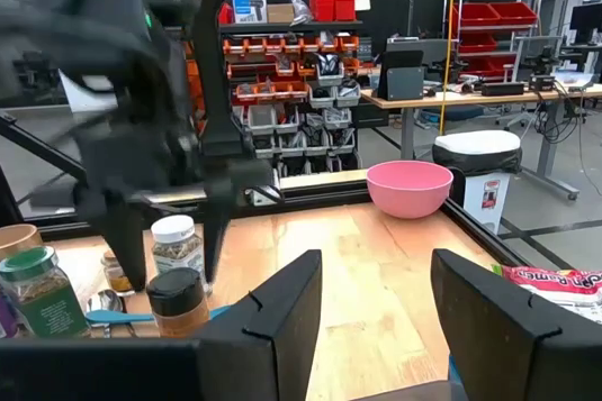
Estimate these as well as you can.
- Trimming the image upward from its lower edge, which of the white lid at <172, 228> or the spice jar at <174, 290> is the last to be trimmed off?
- The white lid
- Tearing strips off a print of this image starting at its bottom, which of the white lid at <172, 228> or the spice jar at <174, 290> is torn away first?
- The spice jar
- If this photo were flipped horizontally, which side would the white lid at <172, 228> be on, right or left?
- Right
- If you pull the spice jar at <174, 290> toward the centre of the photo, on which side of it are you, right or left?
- Right
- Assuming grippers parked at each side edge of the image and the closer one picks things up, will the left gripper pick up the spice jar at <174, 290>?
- Yes
